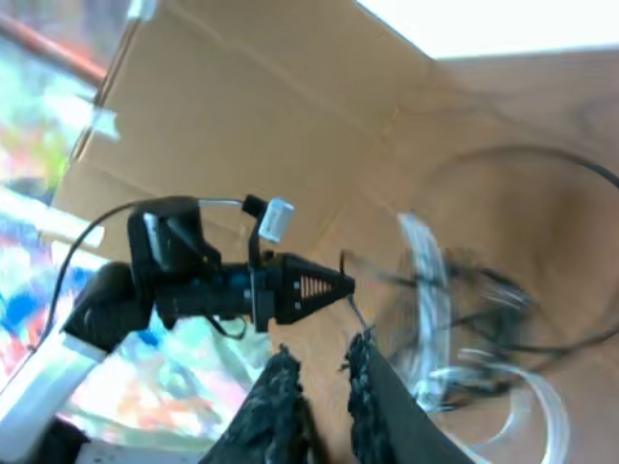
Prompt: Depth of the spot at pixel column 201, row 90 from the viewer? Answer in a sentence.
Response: Looking through the camera, the spot at pixel column 201, row 90 is about 915 mm away.

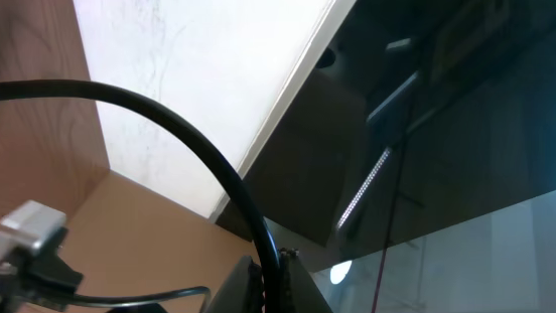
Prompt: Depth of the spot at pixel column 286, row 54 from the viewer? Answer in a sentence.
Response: Looking through the camera, the spot at pixel column 286, row 54 is about 442 mm away.

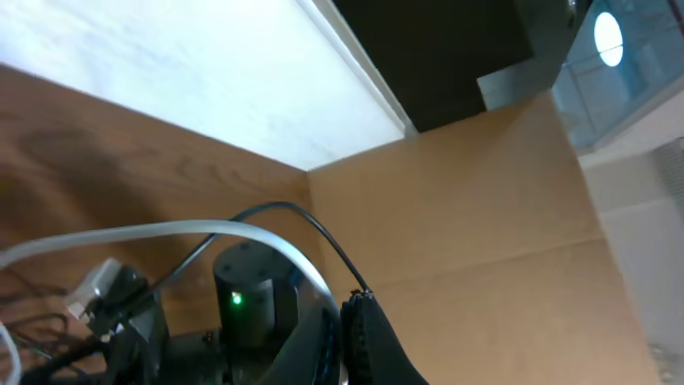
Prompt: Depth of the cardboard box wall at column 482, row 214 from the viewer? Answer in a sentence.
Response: Looking through the camera, the cardboard box wall at column 482, row 214 is about 953 mm away.

